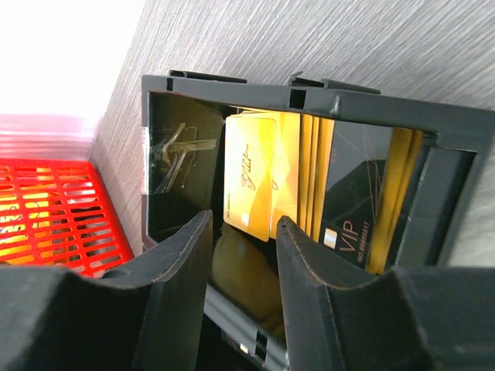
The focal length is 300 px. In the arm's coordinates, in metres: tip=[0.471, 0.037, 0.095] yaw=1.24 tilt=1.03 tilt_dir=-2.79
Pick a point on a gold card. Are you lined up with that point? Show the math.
Gold card: at (250, 135)
Where the gripper would land if lowered straight down: (312, 204)
Offset right in the picture ≈ -0.052 m
Offset up in the picture ≈ 0.043 m
Picture right, in the arm's axes = (cos(yaw), sin(yaw)) = (cos(1.24), sin(1.24)) = (0.325, 0.946)
Picture up, in the arm's axes = (-sin(yaw), cos(yaw)) = (-0.946, 0.325)
Move = offset right · picture right + offset up · picture up = -0.052 · (0.325, 0.946) + 0.043 · (-0.946, 0.325) = (-0.058, -0.035) m
New position = tip + move = (0.471, 0.037) + (-0.058, -0.035) = (0.413, 0.002) m
Length of the move = √((-0.058)² + (-0.035)²) = 0.068 m
Lined up (within 0.02 m)? 0.068 ≥ 0.02, so no
